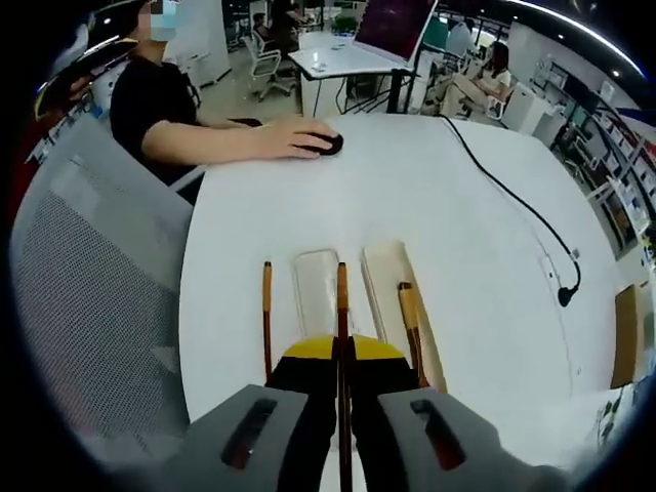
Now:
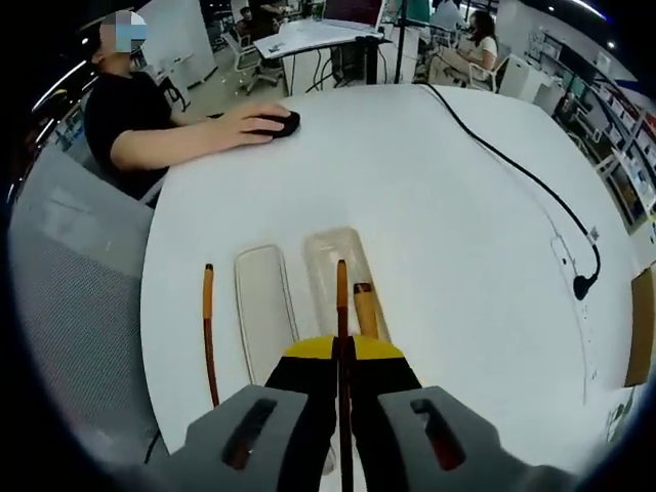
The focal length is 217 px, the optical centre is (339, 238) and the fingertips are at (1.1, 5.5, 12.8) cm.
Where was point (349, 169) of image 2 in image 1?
[390, 192]
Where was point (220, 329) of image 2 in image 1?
[279, 322]
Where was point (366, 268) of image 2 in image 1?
[411, 277]
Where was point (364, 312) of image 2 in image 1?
[408, 316]
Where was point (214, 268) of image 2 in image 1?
[272, 265]
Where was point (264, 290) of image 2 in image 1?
[324, 288]
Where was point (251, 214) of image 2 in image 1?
[307, 222]
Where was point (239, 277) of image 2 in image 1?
[298, 276]
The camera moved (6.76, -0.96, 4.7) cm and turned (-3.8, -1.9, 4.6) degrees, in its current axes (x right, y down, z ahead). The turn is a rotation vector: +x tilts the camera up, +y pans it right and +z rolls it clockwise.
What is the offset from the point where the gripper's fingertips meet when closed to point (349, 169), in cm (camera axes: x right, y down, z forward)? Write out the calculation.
In image 1: (390, 192)
Lens distortion: small
Corrected for the turn = (390, 192) rotated by (3.8, 1.9, -4.6) degrees = (394, 172)
Shift in x = 394 - 349 = 45 px
Pixels from centre = 394 - 339 = 55 px
Depth = (focal length * move right - pixels from centre * move ahead) / shift = (217 * 6.76 - 55 * 4.7) / 45 = (1466.92 - 258.5) / 45 = 1208.42 / 45 = 26.9 cm
Right of the camera ~ 1.3 cm
Down from the camera ~ -8.9 cm
Offset = (right, down, depth) - fingertips = (1.3, -8.9, 26.9) - (1.1, 5.5, 12.8) = (0.2, -14.4, 14.1) cm
Between the fingers? no
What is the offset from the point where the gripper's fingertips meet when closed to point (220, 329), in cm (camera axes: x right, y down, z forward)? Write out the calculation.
In image 1: (279, 322)
Lens distortion: too large to triangulate
Estimated depth ~ 17.9 cm
Right of the camera ~ -11.8 cm
Down from the camera ~ 9.0 cm
Offset = (right, down, depth) - fingertips = (-11.8, 9.0, 17.9) - (1.1, 5.5, 12.8) = (-12.9, 3.5, 5.1) cm
Between the fingers? no
